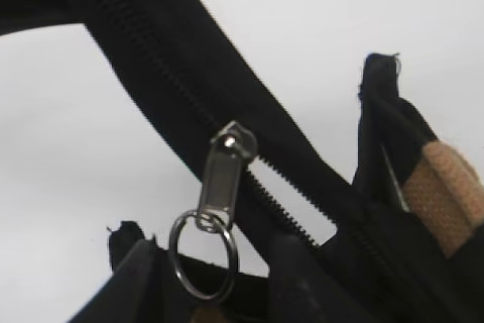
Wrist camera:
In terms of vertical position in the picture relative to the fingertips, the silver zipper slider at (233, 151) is further up.
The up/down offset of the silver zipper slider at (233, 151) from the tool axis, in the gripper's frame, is 3.1 centimetres up.
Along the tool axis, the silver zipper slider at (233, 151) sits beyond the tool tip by 0.7 centimetres.
